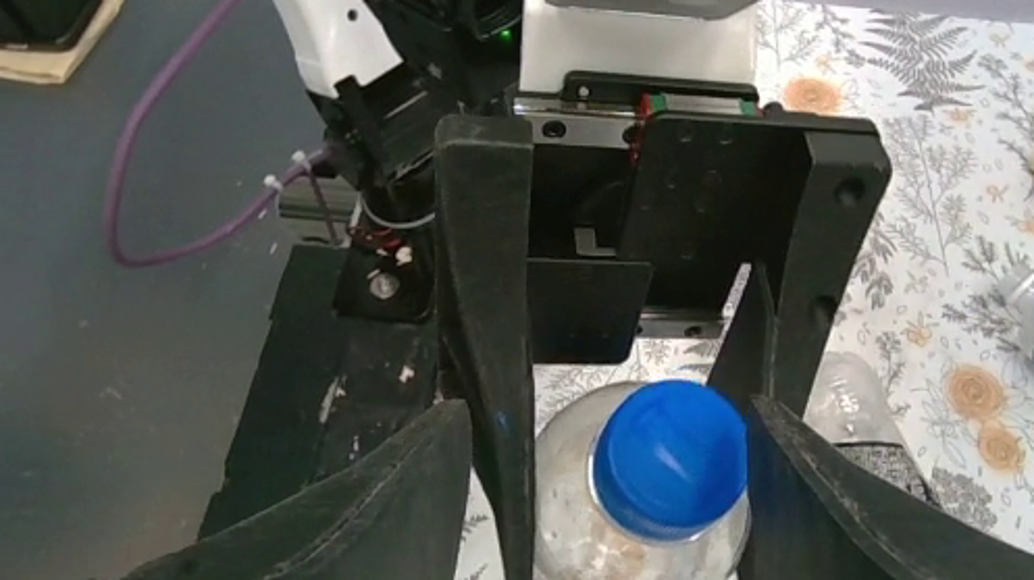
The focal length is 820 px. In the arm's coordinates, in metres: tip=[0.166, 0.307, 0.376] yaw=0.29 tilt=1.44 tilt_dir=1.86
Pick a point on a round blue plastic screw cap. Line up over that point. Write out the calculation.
Round blue plastic screw cap: at (668, 460)
Going straight down, the gripper lands at: (608, 440)
Gap right in the image ~ 0.011 m
Gap up in the image ~ -0.004 m
Image right, in the arm's axes = (cos(yaw), sin(yaw)) = (cos(0.29), sin(0.29)) = (0.958, 0.286)
Image up, in the arm's axes = (-sin(yaw), cos(yaw)) = (-0.286, 0.958)
Move = gap right * image right + gap up * image up = 0.011 * (0.958, 0.286) + (-0.004) * (-0.286, 0.958) = (0.012, -0.001) m
Goal = tip + move = (0.166, 0.307) + (0.012, -0.001) = (0.178, 0.306) m
Distance to move = sqrt(0.012**2 + (-0.001)**2) = 0.012 m
Lined up already (within 0.02 m)? 0.012 < 0.02, so yes
